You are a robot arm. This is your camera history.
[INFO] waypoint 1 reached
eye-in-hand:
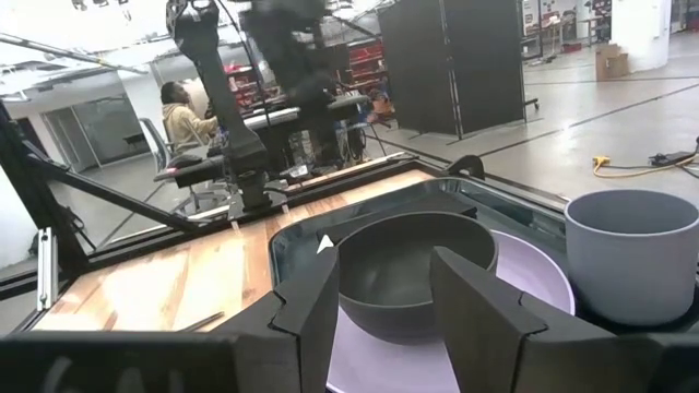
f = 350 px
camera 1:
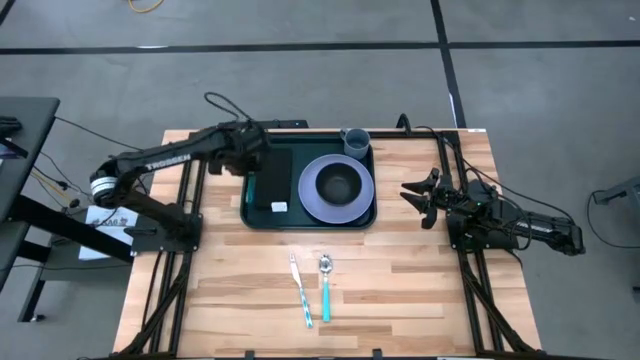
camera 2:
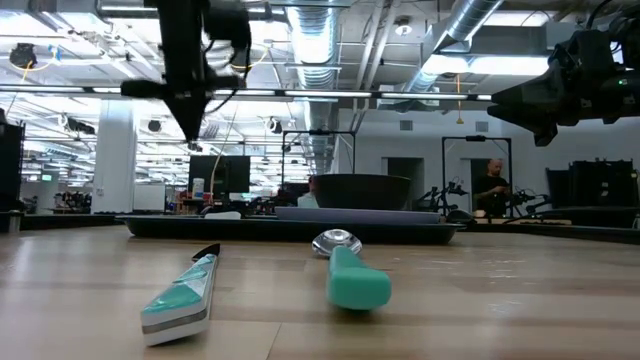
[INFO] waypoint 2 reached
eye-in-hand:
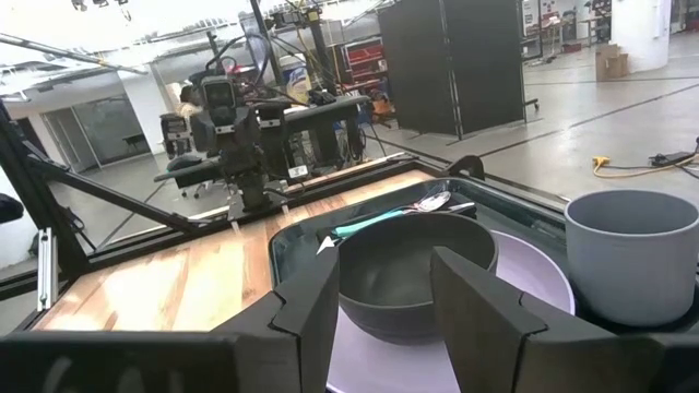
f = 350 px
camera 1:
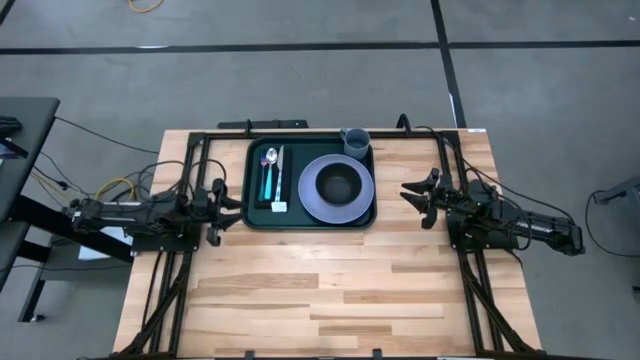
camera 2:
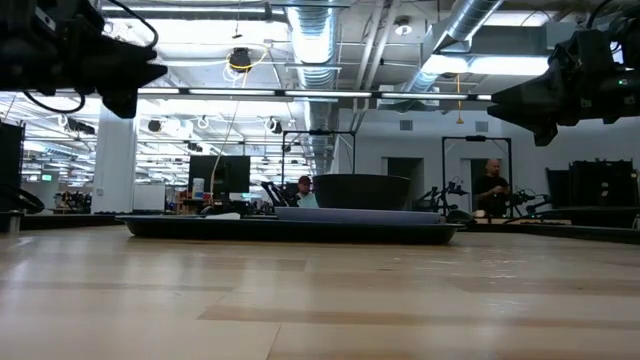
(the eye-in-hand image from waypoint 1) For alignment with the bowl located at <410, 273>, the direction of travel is right.
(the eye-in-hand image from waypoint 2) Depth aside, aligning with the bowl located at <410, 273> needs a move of 2.0 inches to the right and 5.7 inches down.
